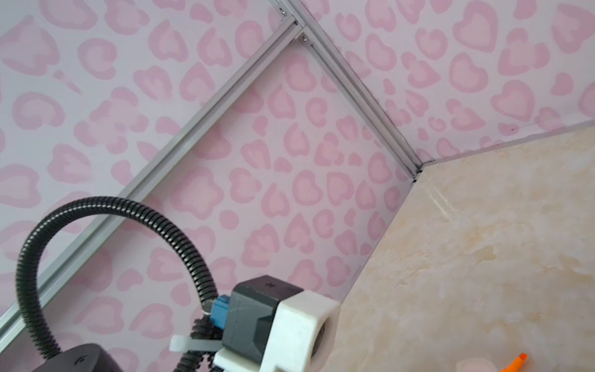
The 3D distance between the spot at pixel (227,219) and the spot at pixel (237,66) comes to 27.3 cm.
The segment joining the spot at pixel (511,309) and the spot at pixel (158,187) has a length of 57.2 cm.
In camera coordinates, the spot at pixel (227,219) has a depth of 66.9 cm.
